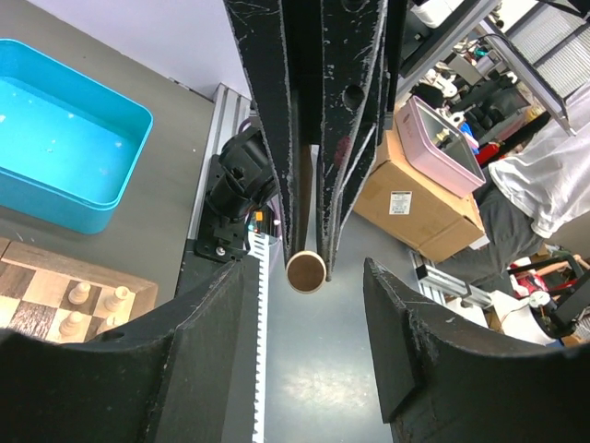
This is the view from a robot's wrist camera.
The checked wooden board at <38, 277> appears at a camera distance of 33.5cm.
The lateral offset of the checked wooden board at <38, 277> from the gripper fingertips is 24.8cm to the left.
